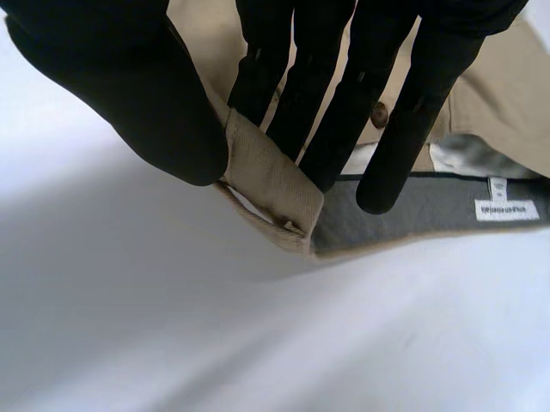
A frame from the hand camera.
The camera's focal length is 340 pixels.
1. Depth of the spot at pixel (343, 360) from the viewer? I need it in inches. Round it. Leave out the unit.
8
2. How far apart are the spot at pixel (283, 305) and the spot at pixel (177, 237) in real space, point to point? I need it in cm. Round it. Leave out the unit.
7
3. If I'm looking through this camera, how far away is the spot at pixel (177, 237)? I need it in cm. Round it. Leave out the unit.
17
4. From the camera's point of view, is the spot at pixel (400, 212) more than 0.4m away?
no
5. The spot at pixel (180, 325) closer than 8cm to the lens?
no
